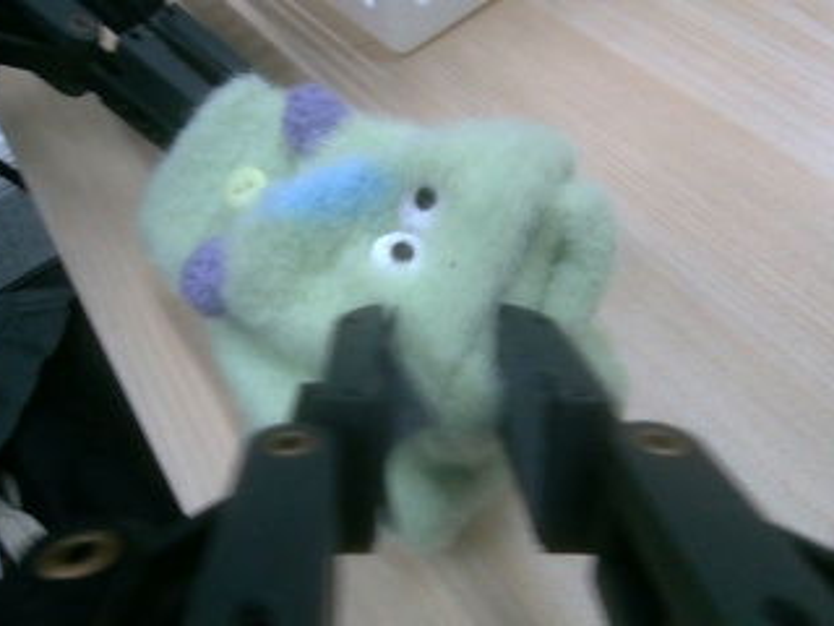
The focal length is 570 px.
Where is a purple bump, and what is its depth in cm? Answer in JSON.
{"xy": [207, 267], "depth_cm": 10.0}
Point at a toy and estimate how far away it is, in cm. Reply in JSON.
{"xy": [329, 209], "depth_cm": 9.6}
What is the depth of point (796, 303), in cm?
13.9
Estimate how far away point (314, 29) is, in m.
0.23
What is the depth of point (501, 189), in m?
0.09
